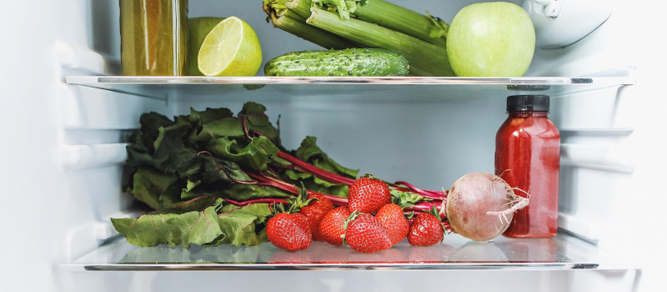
How about the beet greens, does it exceed 9.7 inches across? Nope.
How about the plastic bottle with red juice seen at (530, 165), does it exceed 5 inches across? Nope.
How about the turnip root, does it exceed 6 inches across? Nope.
